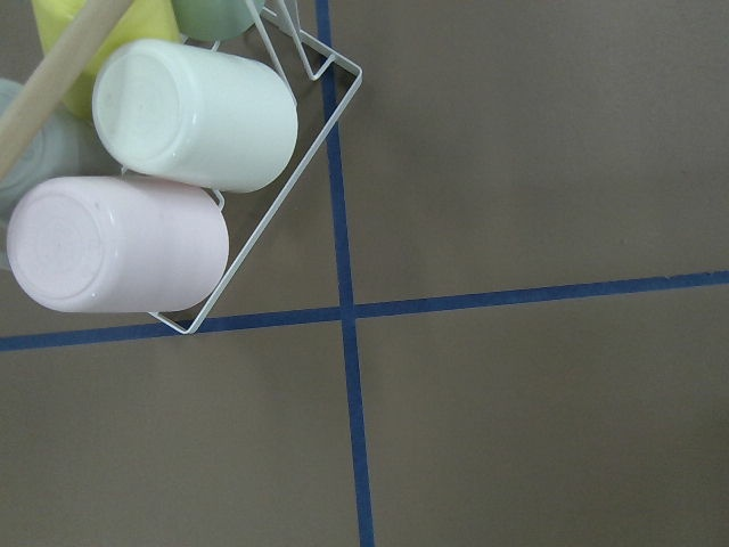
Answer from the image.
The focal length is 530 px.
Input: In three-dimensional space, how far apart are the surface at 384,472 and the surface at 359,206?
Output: Best guess: 19.1 centimeters.
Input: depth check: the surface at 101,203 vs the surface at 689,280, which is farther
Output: I'd go with the surface at 689,280.
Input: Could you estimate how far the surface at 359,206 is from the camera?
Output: Depth: 39.1 centimeters.
